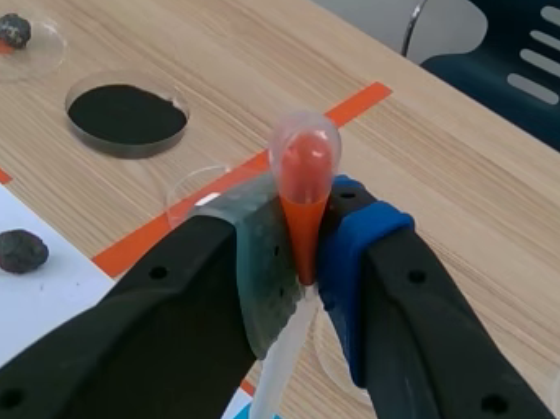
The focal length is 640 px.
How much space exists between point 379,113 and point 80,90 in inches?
9.70

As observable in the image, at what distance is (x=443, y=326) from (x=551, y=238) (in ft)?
1.517

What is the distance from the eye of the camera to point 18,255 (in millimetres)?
381

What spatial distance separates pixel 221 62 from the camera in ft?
1.870

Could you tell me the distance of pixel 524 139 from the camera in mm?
579

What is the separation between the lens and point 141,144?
470mm

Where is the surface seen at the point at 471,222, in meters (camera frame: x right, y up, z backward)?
(0.150, -0.010, -0.489)

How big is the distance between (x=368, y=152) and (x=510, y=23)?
0.759 metres

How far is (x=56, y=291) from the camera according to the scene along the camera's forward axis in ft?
1.265

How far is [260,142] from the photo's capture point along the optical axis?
20.01 inches

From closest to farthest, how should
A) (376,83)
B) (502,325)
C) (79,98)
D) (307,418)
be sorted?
(307,418) < (502,325) < (79,98) < (376,83)

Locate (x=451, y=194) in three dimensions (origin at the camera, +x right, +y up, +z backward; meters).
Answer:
(0.140, 0.012, -0.508)

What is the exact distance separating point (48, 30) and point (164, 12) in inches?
4.18

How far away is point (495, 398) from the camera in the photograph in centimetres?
6.5

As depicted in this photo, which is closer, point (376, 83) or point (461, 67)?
point (376, 83)

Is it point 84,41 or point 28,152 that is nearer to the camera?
point 28,152

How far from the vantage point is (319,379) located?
1.232 ft

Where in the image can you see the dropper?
(304, 167)
